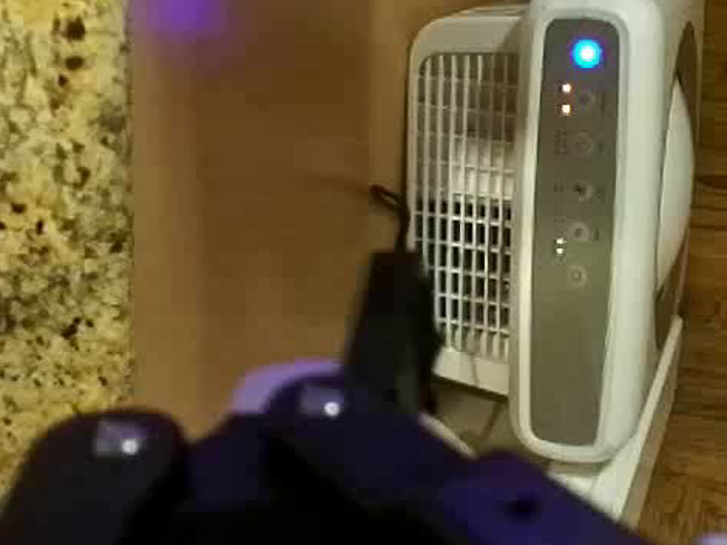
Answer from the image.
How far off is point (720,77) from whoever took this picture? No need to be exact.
131 centimetres
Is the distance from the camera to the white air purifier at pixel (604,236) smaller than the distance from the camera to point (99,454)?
no
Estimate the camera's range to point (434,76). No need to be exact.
101 centimetres
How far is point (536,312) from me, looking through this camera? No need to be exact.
97 centimetres
